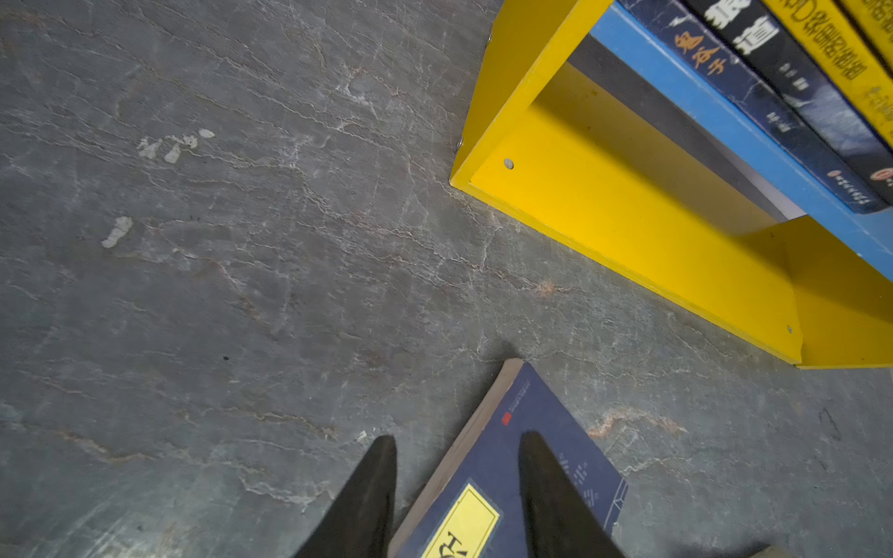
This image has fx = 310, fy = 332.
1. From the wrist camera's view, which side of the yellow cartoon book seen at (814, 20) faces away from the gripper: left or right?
right
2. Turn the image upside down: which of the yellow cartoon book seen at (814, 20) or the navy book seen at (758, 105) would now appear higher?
the navy book
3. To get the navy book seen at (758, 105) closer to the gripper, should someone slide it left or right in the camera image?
left
